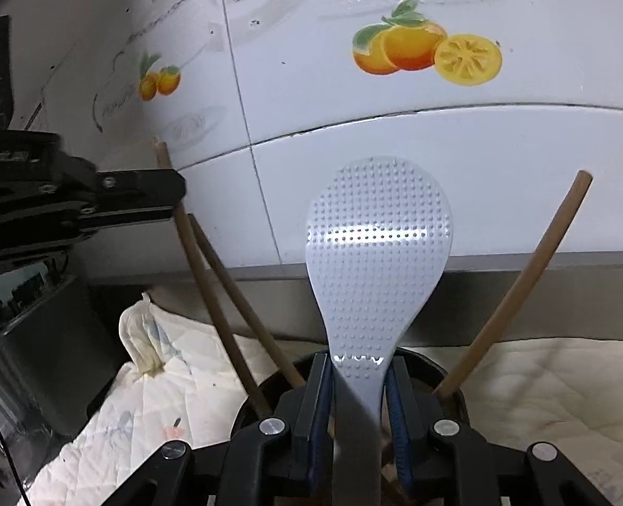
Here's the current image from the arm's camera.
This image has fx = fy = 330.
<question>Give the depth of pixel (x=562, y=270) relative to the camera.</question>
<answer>About 170 mm.</answer>
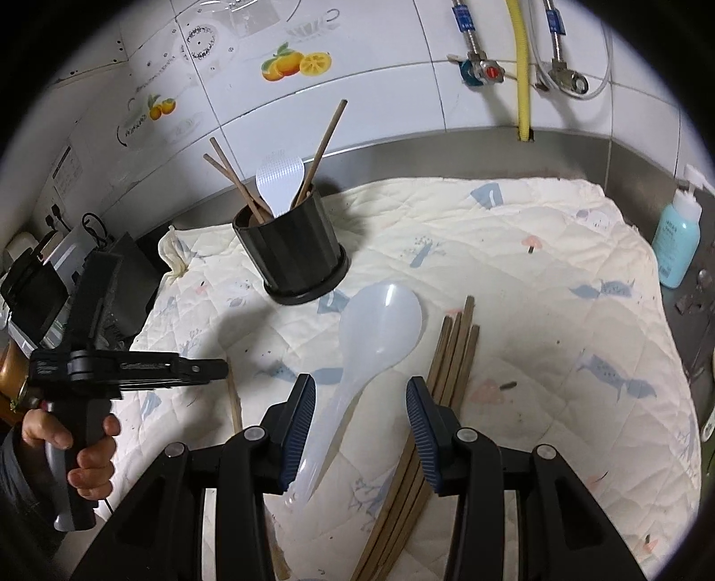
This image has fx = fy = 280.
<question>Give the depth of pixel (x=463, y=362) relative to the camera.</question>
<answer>About 205 mm.</answer>
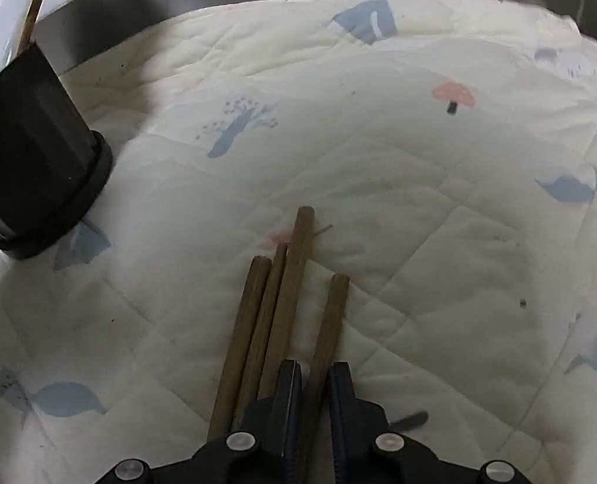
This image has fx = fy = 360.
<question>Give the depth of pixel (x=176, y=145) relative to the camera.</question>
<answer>About 216 mm.</answer>
